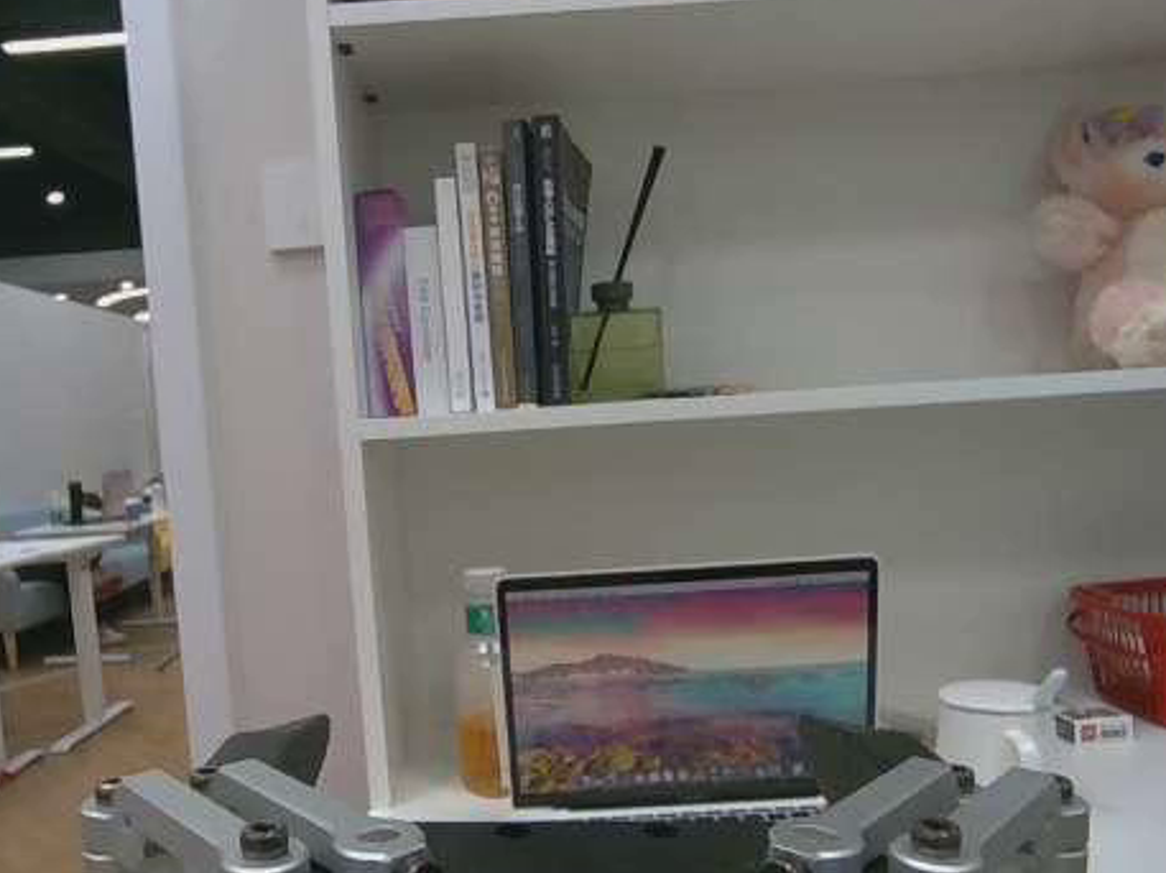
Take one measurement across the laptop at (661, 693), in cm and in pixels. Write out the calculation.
Real span ≈ 29.6 cm
Edge pixels: (507, 700), (874, 685)
Apparent span = √((874 - 507)² + (700 - 685)²) = 367 px
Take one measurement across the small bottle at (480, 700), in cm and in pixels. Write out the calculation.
Real span ≈ 20.4 cm
Edge pixels: (480, 570), (480, 795)
Apparent span = 795 - 570 = 225 px
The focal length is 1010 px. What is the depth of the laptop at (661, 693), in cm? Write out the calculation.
Distance from the camera = focal length · real span / apparent span = 1010 · 29.6 / 367 = 81.5 cm
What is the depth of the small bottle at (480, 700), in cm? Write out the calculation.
Distance from the camera = focal length · real span / apparent span = 1010 · 20.4 / 225 = 91.6 cm
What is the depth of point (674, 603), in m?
0.793
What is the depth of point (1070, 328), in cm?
108.2
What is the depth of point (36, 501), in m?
5.897
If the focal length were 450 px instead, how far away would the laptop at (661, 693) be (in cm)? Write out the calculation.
Distance from the camera = focal length · real span / apparent span = 450 · 29.6 / 367 = 36.3 cm
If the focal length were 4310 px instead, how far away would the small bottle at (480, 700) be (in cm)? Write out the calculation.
Distance from the camera = focal length · real span / apparent span = 4310 · 20.4 / 225 = 390.8 cm
